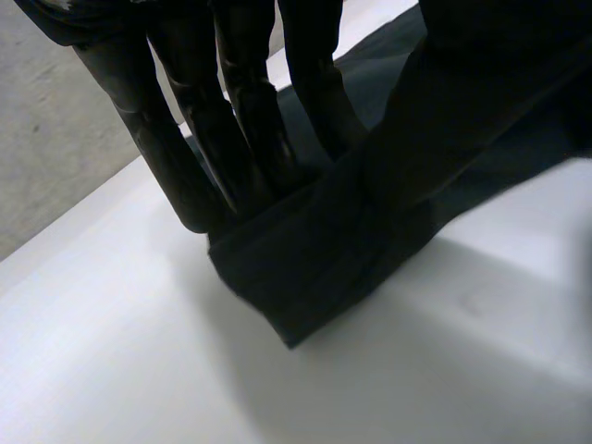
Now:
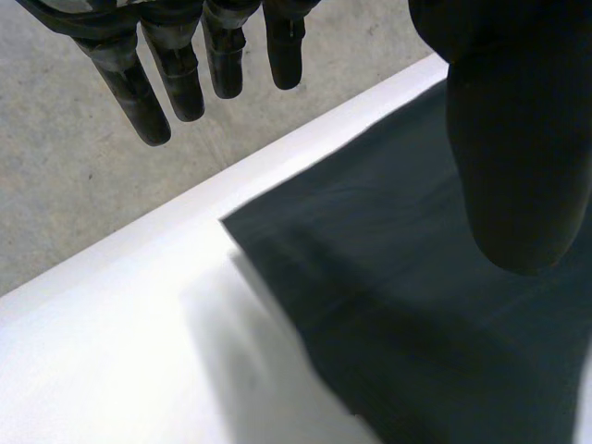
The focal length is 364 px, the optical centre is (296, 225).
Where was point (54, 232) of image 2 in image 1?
[2, 208]
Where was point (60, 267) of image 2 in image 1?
[21, 251]
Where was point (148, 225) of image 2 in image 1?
[127, 178]
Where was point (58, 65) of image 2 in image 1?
out of view
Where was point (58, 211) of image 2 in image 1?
[2, 179]
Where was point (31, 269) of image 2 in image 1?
out of view
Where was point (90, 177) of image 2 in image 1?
[36, 129]
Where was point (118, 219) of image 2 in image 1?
[86, 182]
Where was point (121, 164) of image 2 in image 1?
[75, 108]
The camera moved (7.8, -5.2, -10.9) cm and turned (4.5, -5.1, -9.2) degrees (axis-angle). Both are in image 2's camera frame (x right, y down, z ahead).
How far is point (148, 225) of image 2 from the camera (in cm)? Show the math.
Match in image 1: (127, 178)
Lens distortion: small
With the camera's turn undone = (127, 178) rotated by (-4.5, 5.1, 9.2) degrees = (173, 185)
Parallax in y = 185 - 225 = -40 px
Pixels from centre = 185 - 225 = -40 px
Depth = (focal length · move down - pixels from centre · move ahead) / parallax = (364 · (-5.2) - (-40) · (-10.9)) / (-40) = (-1892.8 - 436) / (-40) = -2328.8 / (-40) = 58.2 cm
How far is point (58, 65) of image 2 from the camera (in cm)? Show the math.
Match in image 1: out of view, so can't triangulate
Depth by eye ≈ 54.5 cm
